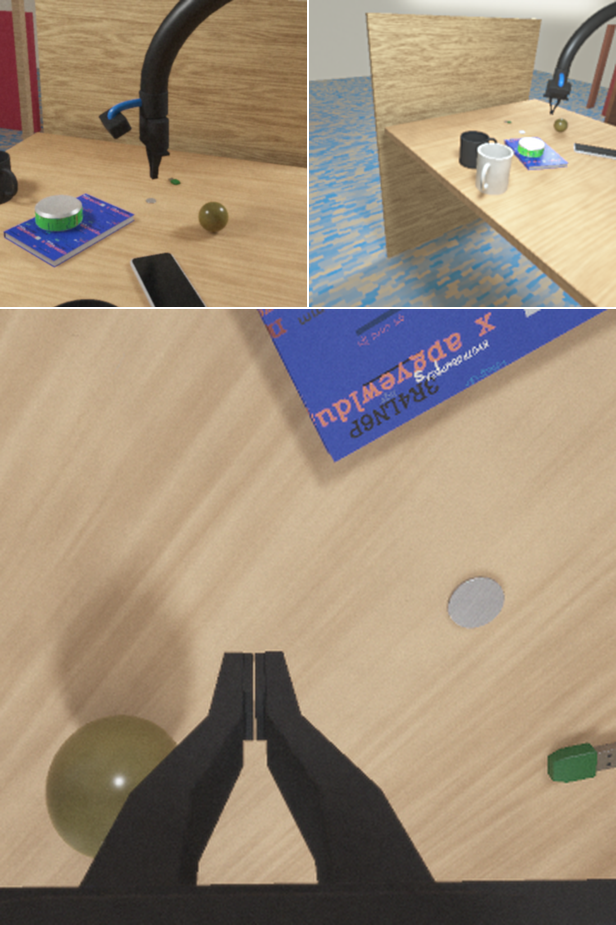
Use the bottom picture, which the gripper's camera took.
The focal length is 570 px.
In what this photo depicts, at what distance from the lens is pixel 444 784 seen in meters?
0.286

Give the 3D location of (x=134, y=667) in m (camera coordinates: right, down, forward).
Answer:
(-0.073, 0.021, 0.233)

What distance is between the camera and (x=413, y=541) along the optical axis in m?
0.222

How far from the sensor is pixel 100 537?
205mm

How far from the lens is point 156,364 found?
18.1 cm

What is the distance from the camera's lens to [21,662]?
225 mm

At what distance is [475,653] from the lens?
251mm

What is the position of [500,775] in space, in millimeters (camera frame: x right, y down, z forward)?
(92, 77, 287)

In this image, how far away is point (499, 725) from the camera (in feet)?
0.892

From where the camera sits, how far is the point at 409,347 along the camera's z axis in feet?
0.581

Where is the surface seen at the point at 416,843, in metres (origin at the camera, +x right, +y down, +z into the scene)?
(0.055, 0.118, 0.304)

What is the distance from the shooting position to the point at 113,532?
0.205 m
